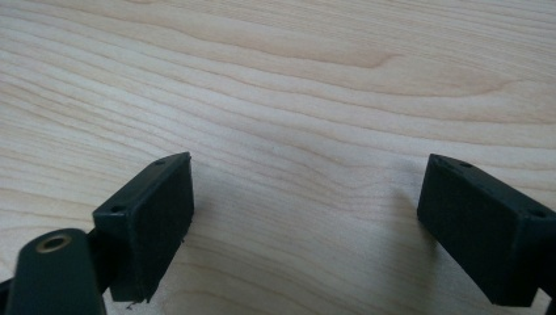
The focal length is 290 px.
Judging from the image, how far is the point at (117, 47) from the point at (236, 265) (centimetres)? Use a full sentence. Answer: The estimated distance from the point at (236, 265) to the point at (117, 47) is 12.3 centimetres.
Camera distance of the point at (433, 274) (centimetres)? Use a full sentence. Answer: The distance between the lens and the point at (433, 274) is 9.3 centimetres.
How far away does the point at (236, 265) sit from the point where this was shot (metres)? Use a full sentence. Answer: Relative to the camera, the point at (236, 265) sits at a depth of 0.095 metres.
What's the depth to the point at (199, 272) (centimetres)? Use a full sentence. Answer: The estimated depth of the point at (199, 272) from the camera is 9.4 centimetres.
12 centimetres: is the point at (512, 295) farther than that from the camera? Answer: No
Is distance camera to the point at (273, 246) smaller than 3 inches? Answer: No
